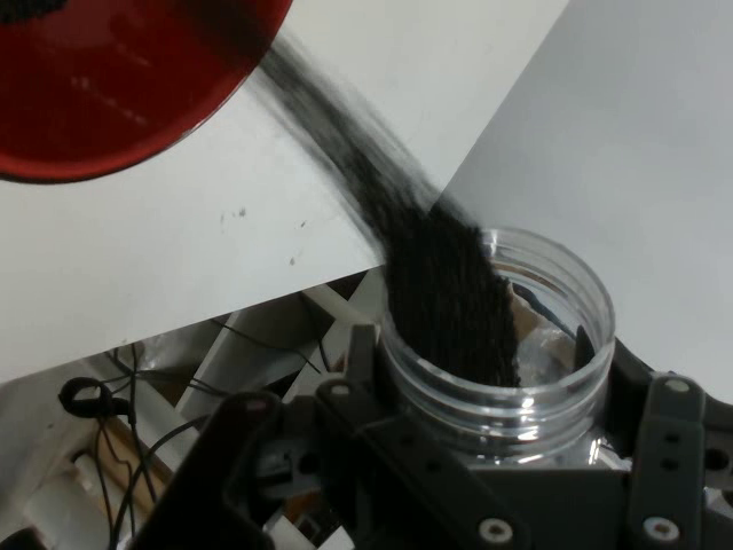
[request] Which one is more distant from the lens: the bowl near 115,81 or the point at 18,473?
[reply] The point at 18,473.
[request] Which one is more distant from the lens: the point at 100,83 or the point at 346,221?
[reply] The point at 346,221.
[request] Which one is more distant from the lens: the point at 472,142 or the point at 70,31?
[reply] The point at 472,142.
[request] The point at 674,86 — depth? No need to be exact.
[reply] 107 centimetres.
